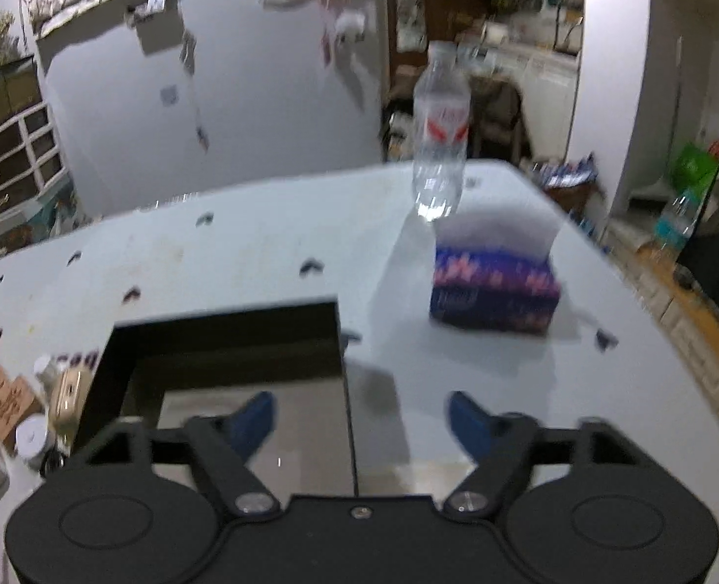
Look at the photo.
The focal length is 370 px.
1. Please report the distance between the lens and point (296, 35).
A) 22 inches
B) 35 inches
B) 35 inches
2. Camera-to-point (58, 275) range?
A) 37 inches
B) 18 inches
C) 75 inches
B) 18 inches
3. I need the actual distance from point (288, 106) to point (179, 273), not the on-screen one.
A) 7 inches
B) 3 inches
C) 15 inches
D) 32 inches
D) 32 inches
4. If I'm looking through this camera, how far away is point (374, 245)?
A) 36 inches
B) 17 inches
C) 8 inches
B) 17 inches
